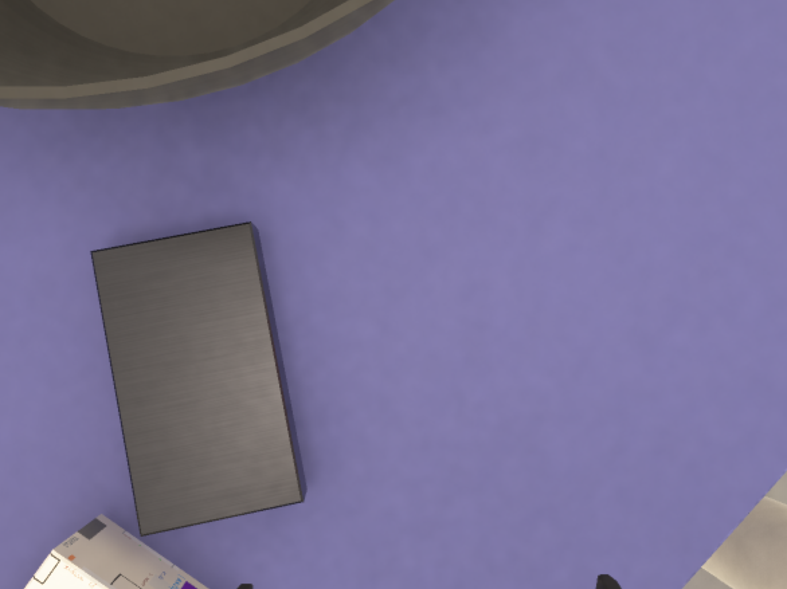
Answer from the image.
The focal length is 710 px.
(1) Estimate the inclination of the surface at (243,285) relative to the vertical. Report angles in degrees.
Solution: About 90°
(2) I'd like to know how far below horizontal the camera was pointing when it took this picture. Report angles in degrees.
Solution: About 85°
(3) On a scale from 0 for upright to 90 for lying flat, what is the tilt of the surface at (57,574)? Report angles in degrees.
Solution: About 90°
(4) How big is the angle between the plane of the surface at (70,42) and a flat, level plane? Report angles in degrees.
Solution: About 58°
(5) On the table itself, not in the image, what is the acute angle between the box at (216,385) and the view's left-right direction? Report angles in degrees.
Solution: About 79°
